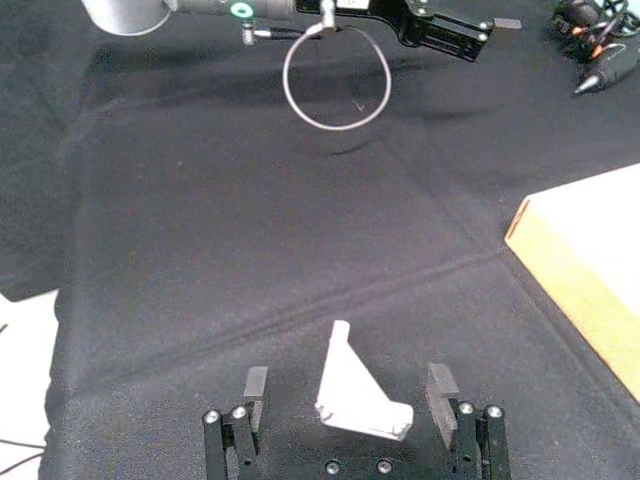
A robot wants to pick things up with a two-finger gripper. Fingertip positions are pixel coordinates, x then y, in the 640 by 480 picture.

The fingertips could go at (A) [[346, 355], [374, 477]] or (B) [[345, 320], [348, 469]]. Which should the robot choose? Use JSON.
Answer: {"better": "B", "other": "finger_hits_object"}

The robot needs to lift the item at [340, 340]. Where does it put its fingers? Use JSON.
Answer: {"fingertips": [[303, 365], [430, 414]]}

